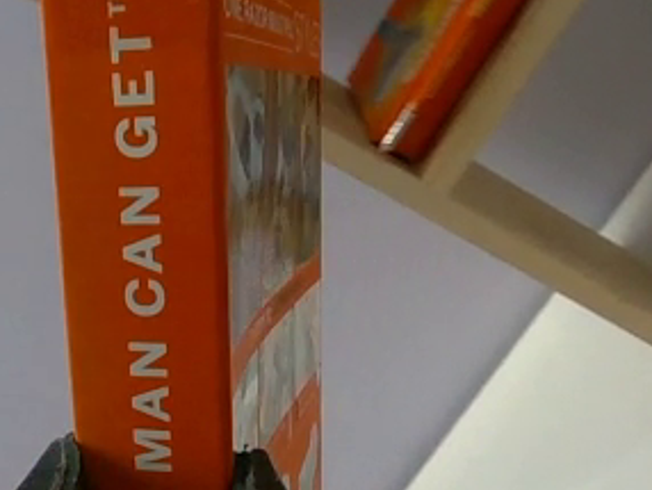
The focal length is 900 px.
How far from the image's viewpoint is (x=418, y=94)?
446 mm

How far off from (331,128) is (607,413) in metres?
0.284

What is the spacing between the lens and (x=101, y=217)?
12.2cm

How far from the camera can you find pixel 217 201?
12.2cm

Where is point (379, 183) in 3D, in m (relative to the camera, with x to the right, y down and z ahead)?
(0.024, -0.029, 0.446)

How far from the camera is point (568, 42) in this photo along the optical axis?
0.682 m

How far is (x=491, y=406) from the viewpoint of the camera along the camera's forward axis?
28.63 inches

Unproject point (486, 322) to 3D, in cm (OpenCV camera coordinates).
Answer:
(12.9, 6.5, 75.3)

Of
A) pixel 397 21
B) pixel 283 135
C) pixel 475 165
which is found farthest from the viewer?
pixel 475 165

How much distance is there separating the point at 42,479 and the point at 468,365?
67.2cm

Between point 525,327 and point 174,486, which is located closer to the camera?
point 174,486

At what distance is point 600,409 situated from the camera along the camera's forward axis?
0.603m

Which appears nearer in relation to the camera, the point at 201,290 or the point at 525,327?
the point at 201,290

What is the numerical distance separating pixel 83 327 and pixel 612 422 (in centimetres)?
51.8

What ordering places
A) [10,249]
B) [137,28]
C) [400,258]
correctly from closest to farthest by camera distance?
1. [137,28]
2. [10,249]
3. [400,258]

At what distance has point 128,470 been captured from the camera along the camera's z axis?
126mm

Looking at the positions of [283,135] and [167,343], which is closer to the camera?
[167,343]

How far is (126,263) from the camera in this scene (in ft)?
0.402

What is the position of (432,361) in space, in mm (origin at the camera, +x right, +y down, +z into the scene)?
(87, 98, 759)

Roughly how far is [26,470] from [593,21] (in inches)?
22.50

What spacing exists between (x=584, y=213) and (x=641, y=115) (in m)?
0.079

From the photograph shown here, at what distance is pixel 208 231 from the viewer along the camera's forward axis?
12.2 cm

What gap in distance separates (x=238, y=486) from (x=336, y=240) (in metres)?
0.600
